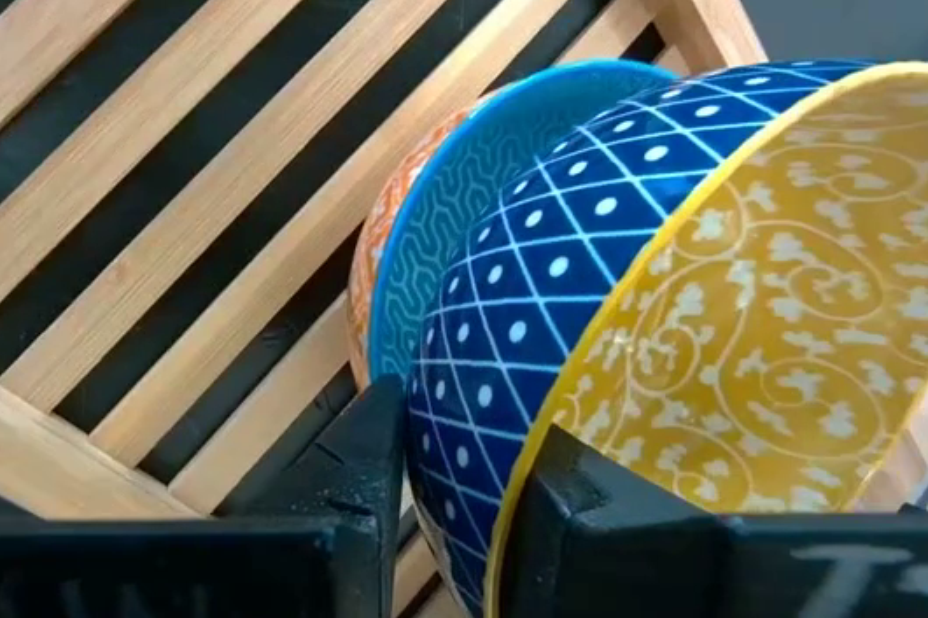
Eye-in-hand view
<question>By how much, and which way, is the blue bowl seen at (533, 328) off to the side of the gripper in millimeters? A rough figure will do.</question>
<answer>right 8 mm</answer>
